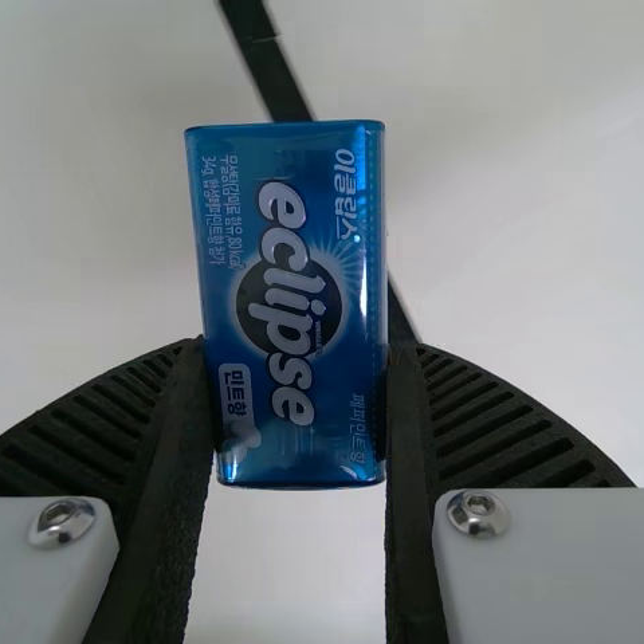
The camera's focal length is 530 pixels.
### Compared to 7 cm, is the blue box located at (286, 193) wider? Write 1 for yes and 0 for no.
0

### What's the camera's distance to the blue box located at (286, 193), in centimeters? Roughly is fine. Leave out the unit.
10

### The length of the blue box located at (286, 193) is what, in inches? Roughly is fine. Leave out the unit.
3

